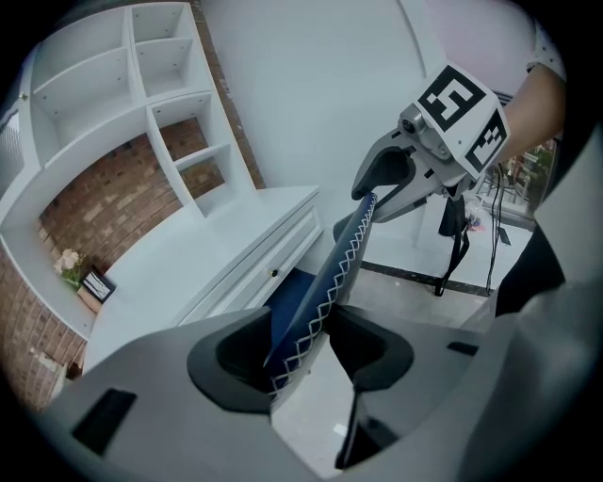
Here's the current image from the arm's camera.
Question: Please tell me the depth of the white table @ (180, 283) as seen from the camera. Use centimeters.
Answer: 24.9

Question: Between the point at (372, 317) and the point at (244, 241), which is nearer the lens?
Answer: point at (372, 317)

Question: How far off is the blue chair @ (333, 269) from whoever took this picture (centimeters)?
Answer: 11.6

